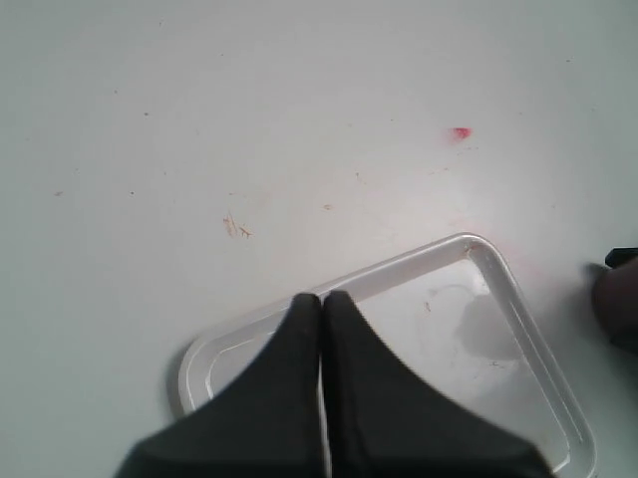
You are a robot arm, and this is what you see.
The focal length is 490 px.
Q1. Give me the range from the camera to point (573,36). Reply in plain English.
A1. The camera sees point (573,36) at a depth of 56.4 centimeters.

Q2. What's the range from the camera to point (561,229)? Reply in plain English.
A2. Point (561,229) has a depth from the camera of 44.9 centimeters.

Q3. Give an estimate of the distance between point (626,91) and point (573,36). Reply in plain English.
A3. As the crow flies, point (626,91) to point (573,36) is 8.5 centimeters.

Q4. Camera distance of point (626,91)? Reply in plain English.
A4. Relative to the camera, point (626,91) sits at a depth of 55.4 centimeters.

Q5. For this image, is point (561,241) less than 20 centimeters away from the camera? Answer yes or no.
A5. No.

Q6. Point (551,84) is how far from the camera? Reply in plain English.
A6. From the viewpoint of this photo, point (551,84) is 52.3 centimeters away.

